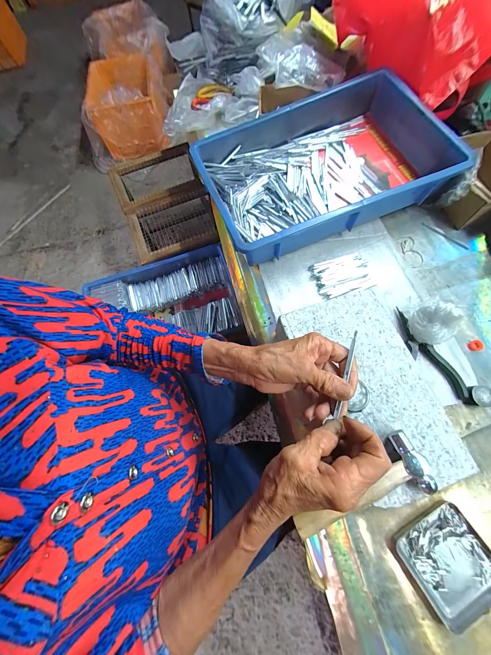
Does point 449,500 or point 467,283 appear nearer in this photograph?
point 449,500

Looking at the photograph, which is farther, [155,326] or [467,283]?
[467,283]

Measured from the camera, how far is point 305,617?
2.251 feet

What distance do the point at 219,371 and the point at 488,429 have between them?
0.395m

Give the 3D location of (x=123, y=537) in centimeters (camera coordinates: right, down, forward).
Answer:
(-9.6, 16.6, 19.0)

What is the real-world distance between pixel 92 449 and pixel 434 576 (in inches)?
16.55

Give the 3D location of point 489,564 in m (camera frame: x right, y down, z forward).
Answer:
(0.297, 0.287, 0.293)

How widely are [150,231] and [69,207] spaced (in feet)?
2.745

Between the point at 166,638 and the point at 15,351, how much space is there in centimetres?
26.8

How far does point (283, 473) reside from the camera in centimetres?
19.6

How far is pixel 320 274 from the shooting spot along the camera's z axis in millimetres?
437

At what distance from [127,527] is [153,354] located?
162 millimetres

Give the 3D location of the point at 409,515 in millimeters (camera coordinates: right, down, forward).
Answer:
(216, 247, 316)

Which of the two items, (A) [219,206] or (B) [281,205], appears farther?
(B) [281,205]

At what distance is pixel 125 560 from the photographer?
0.185 m

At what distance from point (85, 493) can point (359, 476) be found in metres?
0.198

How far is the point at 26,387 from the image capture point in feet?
0.536

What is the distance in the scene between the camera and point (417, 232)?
469 millimetres

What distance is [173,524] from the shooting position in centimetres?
24.6

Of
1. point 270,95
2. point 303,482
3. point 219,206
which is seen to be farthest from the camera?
point 270,95

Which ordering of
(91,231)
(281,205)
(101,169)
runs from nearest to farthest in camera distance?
(281,205)
(91,231)
(101,169)

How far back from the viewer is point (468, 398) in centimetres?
35.2

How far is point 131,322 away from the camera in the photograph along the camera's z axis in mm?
296
